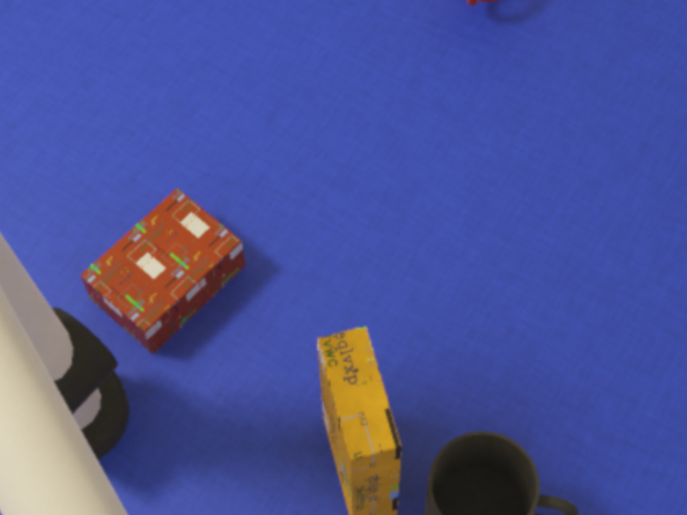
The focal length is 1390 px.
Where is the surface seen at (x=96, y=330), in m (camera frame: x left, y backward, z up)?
(0.223, -1.285, -0.065)

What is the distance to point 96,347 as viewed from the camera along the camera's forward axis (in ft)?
3.72

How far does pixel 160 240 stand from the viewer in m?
1.26

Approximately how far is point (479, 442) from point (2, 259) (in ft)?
1.35

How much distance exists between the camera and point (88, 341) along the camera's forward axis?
1.13 meters

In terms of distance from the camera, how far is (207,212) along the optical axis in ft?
4.19

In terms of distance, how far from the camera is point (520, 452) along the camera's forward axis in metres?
1.14

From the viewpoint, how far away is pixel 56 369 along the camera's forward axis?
43.71 inches

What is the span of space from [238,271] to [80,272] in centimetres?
14.5

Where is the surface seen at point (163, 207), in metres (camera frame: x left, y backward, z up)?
(0.163, -1.279, 0.045)

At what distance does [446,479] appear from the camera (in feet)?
3.98

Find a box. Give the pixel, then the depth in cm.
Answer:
(360, 426), 104.7 cm

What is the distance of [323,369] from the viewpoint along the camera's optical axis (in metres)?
1.09
